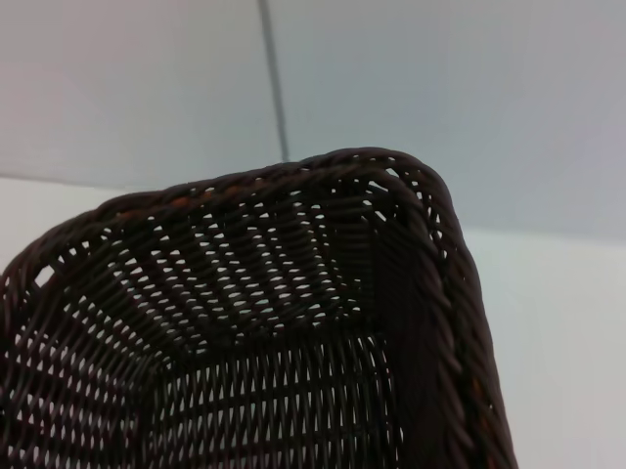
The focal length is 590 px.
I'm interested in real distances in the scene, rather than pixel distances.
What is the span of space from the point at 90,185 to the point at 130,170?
0.055 metres

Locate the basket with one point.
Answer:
(274, 341)

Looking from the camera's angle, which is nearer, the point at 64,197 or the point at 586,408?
the point at 586,408

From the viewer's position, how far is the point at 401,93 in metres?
0.369

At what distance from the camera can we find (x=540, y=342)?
14.55 inches

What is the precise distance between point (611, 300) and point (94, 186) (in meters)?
0.410

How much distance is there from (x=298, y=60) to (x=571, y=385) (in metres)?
0.254

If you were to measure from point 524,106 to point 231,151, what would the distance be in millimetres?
204

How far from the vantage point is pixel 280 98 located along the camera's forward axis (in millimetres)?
390

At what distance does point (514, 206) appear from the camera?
1.357ft

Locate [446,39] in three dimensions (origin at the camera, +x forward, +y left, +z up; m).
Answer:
(0.337, -0.072, 0.111)

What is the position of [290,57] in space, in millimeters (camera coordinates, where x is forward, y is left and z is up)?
(369, 18, 111)

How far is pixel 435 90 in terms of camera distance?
1.192ft

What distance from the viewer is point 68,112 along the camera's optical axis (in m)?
0.447

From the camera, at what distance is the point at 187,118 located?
0.421 m

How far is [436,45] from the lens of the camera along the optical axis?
34.1cm
